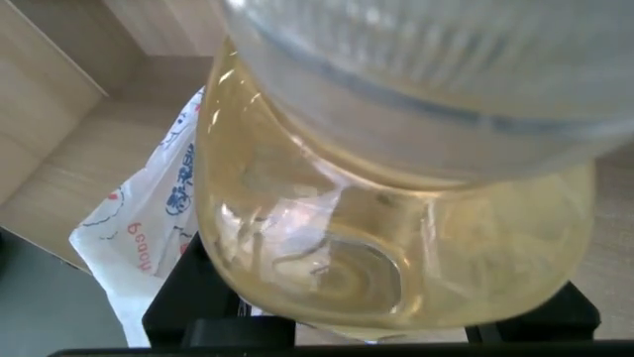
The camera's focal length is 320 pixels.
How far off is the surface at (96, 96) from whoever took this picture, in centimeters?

Roughly 72cm from the viewpoint.

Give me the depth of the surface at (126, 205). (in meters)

0.40m from the camera.

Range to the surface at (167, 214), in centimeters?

Around 43cm.

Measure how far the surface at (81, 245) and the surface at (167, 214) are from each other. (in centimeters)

About 10cm, straight-line.

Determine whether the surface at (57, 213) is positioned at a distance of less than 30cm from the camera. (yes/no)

no

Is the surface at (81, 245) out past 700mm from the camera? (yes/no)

no

